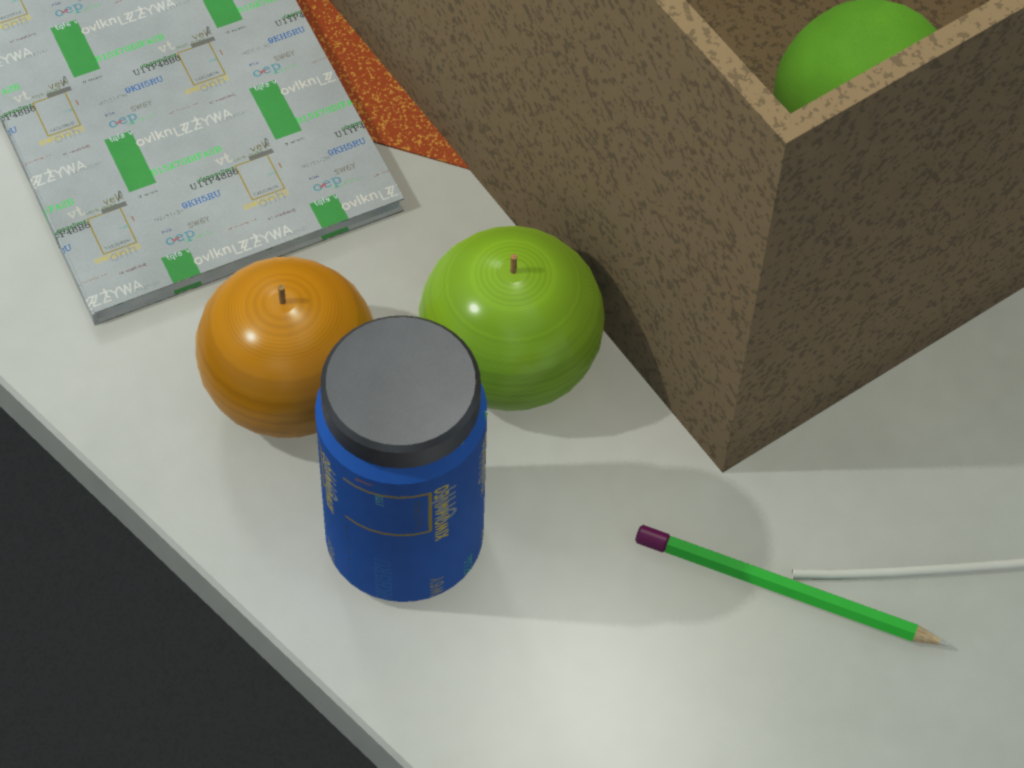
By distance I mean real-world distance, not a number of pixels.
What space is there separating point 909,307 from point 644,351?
10.6 centimetres

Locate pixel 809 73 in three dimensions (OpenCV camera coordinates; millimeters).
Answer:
(121, -126, 1047)

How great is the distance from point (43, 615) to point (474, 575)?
803 mm

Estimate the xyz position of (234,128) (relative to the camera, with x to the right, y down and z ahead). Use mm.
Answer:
(-118, -109, 1096)

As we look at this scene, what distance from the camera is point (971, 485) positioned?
3.365ft

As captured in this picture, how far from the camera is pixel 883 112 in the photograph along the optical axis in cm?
86.5

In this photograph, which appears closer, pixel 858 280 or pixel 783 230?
pixel 783 230

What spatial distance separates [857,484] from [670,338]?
0.098m

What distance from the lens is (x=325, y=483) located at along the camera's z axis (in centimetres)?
94.3

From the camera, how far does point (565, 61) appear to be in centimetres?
95.6

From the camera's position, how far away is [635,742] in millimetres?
965

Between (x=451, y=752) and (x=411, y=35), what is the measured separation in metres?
0.307

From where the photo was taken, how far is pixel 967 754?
966 mm

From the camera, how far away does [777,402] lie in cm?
100.4

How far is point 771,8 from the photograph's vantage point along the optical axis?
3.757 feet

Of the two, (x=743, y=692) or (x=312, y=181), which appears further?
(x=312, y=181)

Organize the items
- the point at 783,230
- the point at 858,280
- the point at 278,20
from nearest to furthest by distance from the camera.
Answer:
the point at 783,230 < the point at 858,280 < the point at 278,20
